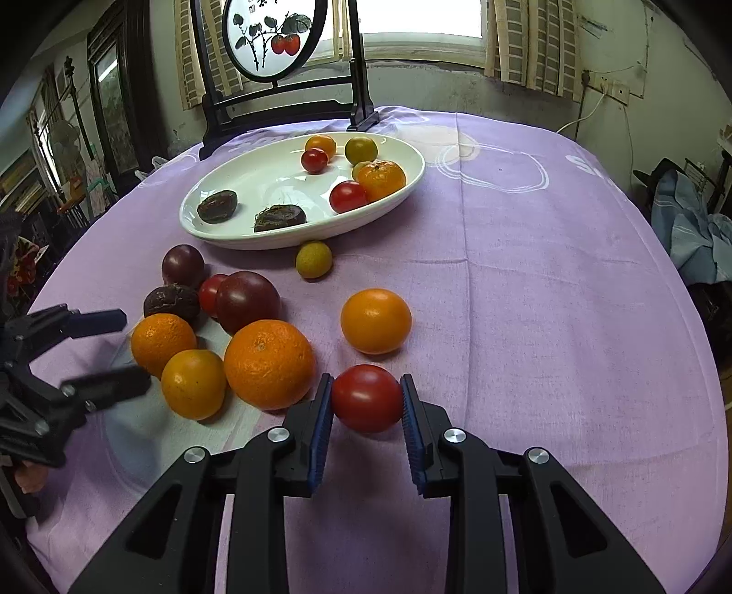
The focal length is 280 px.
> Who's farther from the camera here, pixel (402,479) or pixel (373,90)?
Pixel (373,90) is further.
> Tell me which of pixel (287,388) and pixel (262,144) sits nearer to the lens.
Pretty sure it's pixel (287,388).
> Is pixel (388,130) out past 700 millimetres from the camera? (yes/no)
no
> Pixel (144,370) is how far from the camera? Roughly is fine.
About 108 millimetres from the camera.
> Say the depth of pixel (292,123). Roughly is fine.
Looks like 444 millimetres.
> Next, the distance between pixel (402,479) and pixel (262,144). Roughly is fine.
Straight line: 526 millimetres.
> Judging from the image, how far is pixel (388,130) from pixel (287,388)? Roughly is fine.
~448 millimetres
